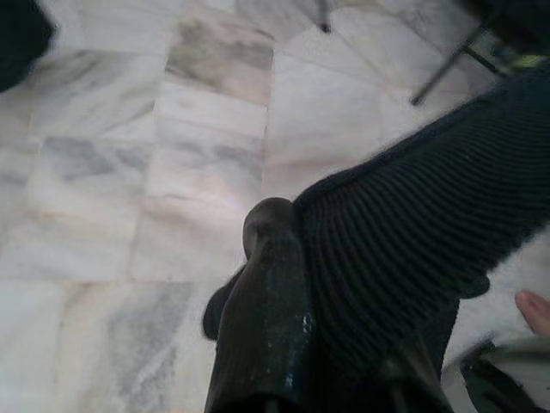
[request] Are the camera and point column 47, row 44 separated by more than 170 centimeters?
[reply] no
